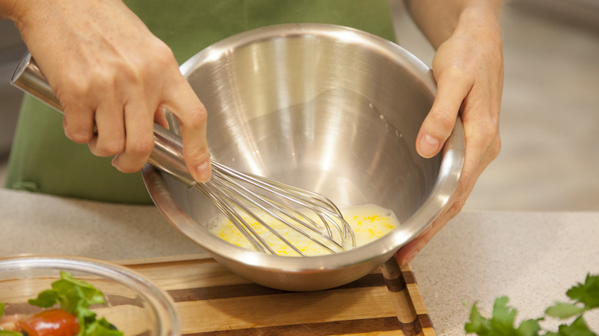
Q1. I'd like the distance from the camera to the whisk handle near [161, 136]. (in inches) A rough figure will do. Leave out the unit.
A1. 20

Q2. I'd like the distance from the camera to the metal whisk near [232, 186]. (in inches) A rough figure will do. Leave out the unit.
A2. 22

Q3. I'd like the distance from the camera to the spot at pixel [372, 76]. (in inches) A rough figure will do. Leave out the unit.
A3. 24

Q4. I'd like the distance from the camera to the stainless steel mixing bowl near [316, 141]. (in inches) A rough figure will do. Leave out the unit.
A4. 25

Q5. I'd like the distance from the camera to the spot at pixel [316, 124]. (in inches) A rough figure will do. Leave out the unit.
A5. 25

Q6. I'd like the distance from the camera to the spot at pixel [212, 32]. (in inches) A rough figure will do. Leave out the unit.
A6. 27

